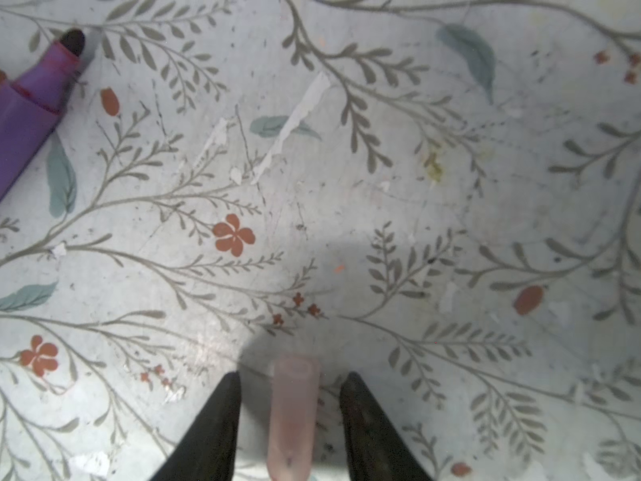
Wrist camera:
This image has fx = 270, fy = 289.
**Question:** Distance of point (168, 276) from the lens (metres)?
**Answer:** 0.093 m

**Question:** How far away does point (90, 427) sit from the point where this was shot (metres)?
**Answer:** 0.096 m

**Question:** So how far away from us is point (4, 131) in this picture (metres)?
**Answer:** 0.076 m

